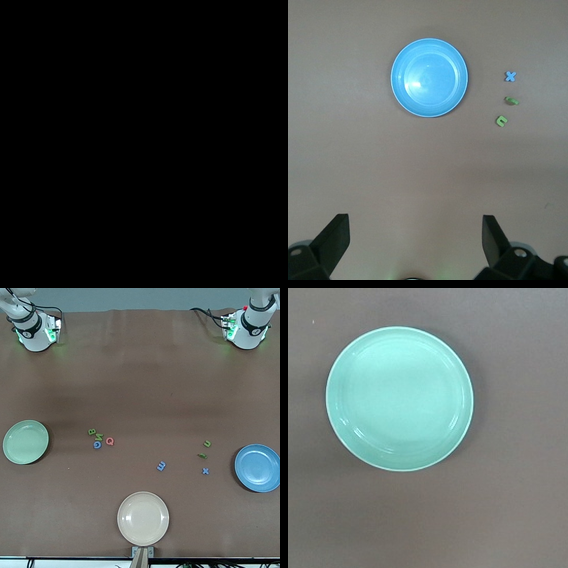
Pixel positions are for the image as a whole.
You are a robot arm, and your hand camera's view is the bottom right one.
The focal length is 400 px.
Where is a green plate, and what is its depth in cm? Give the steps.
Pixel: (399, 397)
Opposite edges: (325, 399), (473, 399)
Size in pixels = 473 - 325 = 148 px
Real size ≈ 19.9 cm
Distance from the camera = focal length * real size / size in pixels = 400 * 19.9 / 148 = 53.8 cm
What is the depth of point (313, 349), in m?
0.539
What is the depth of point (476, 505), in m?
0.607
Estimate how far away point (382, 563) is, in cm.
63.3
